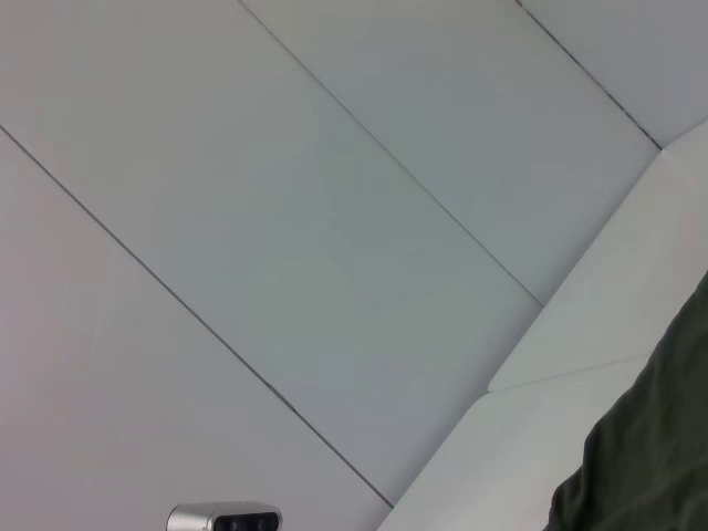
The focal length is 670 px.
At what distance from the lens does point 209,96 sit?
98.1 cm

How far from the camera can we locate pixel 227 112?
98.4 cm

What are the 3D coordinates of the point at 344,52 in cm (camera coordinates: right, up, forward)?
(-2.5, 34.6, 107.4)

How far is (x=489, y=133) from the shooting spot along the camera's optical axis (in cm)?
112.0

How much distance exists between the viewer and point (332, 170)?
101.6cm

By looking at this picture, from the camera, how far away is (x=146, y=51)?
967 mm

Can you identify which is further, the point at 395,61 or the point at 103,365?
the point at 395,61

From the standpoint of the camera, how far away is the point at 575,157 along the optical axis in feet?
3.792

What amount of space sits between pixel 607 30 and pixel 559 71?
0.102 meters

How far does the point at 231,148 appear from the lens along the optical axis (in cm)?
97.2

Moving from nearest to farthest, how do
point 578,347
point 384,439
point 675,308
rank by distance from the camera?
point 675,308, point 578,347, point 384,439

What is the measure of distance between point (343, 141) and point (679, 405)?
2.130 ft

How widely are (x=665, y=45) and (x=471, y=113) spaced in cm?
31.4

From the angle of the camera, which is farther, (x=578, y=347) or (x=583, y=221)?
(x=583, y=221)

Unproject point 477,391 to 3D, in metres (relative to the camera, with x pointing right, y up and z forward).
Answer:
(0.172, -0.179, 0.987)

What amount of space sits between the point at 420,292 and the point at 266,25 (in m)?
0.476

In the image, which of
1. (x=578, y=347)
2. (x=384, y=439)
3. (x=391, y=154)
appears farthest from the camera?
(x=391, y=154)

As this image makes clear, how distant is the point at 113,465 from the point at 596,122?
0.941 m

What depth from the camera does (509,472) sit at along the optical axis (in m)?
0.695

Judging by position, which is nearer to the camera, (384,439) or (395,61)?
(384,439)

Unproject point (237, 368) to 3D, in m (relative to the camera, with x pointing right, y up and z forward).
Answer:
(-0.164, -0.133, 0.894)

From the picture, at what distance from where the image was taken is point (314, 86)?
104.2 centimetres

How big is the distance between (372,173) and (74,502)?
60.2 centimetres
